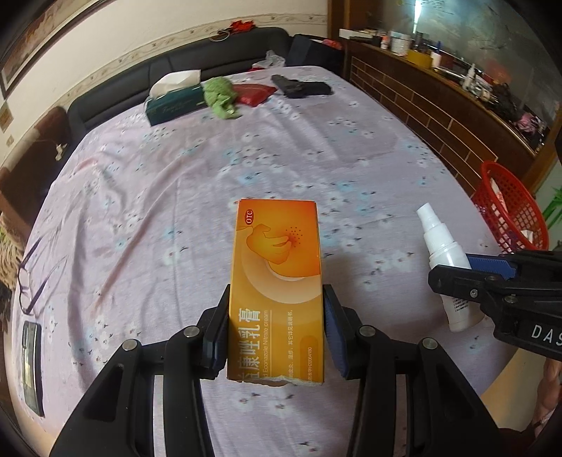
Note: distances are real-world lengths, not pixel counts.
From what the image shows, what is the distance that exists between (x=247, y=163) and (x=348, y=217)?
6.10 inches

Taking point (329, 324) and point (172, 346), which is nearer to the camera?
point (172, 346)

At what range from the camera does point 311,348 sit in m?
0.086

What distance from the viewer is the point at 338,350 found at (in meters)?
0.073

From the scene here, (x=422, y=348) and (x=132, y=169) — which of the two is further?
(x=132, y=169)

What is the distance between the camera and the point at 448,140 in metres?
0.527

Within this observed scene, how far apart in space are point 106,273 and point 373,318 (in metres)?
0.298

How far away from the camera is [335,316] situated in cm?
8.7

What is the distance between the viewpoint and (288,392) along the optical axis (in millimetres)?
139

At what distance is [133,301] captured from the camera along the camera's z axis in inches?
7.19

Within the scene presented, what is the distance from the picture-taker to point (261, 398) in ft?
0.449

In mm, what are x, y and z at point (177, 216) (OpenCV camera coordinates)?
(-124, -21, 241)

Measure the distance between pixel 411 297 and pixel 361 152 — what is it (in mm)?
218

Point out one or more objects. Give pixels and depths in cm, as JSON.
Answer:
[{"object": "orange medicine box", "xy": [278, 281], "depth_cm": 10.0}, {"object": "green tissue box", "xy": [176, 102], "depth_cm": 36.6}, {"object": "purple floral tablecloth", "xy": [211, 169], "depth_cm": 28.3}, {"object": "red pouch", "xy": [253, 93], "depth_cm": 39.4}, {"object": "bottle", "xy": [443, 253], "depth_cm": 11.1}, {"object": "green cloth", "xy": [220, 95], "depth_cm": 36.3}]

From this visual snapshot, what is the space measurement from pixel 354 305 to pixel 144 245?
23.7 cm

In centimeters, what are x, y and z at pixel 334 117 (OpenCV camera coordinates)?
(10.2, -21.8, 35.5)

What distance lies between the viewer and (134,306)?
0.589ft

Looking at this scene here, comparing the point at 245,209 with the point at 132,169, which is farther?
the point at 132,169
